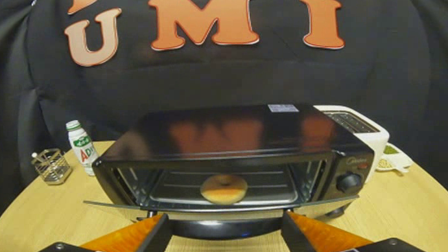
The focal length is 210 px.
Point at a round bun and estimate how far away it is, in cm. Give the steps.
Position in the image: (224, 188)
Edge pixels: (201, 186), (246, 191)
Size in the image = √((246 - 201)² + (191 - 186)²) = 45 px
Real size ≈ 7.3 cm
Depth = focal length × real size / size in the image = 210 × 7.3 / 45 = 34.1 cm
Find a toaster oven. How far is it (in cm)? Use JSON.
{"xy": [231, 162], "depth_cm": 23.8}
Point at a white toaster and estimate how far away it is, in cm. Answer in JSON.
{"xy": [365, 127], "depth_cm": 38.5}
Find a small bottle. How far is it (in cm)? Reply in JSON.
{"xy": [82, 146], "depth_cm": 46.2}
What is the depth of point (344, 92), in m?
0.716
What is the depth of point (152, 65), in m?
0.714
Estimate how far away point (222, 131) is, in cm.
30.4
